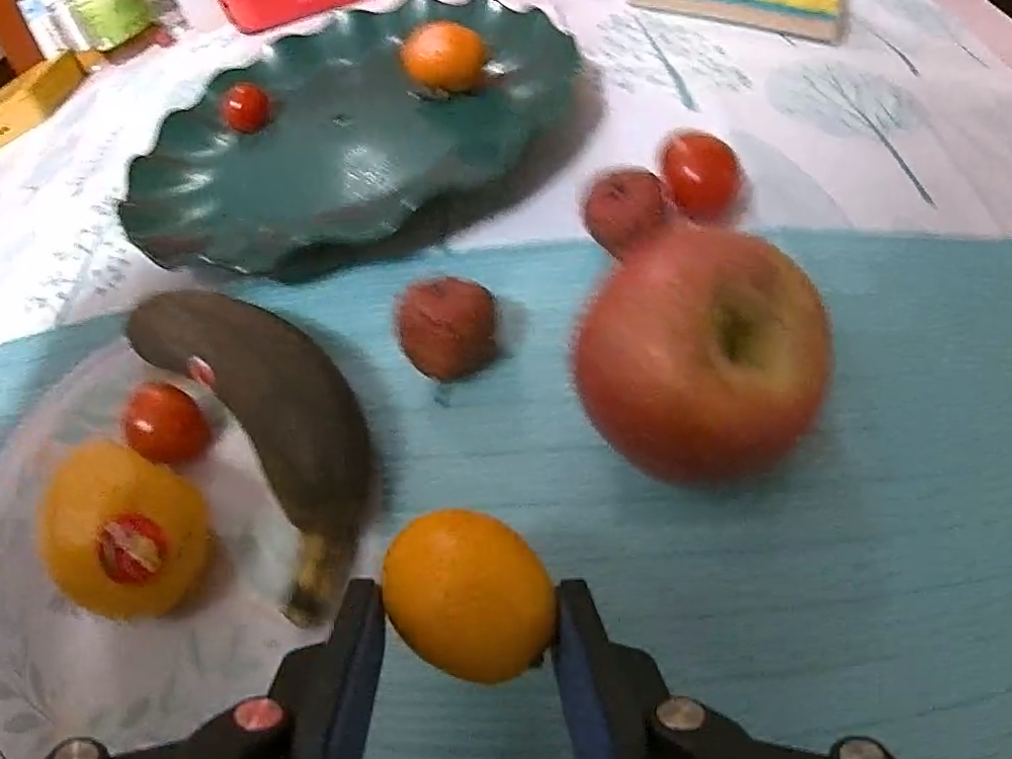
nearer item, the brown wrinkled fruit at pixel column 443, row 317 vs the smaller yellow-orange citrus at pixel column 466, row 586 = smaller yellow-orange citrus
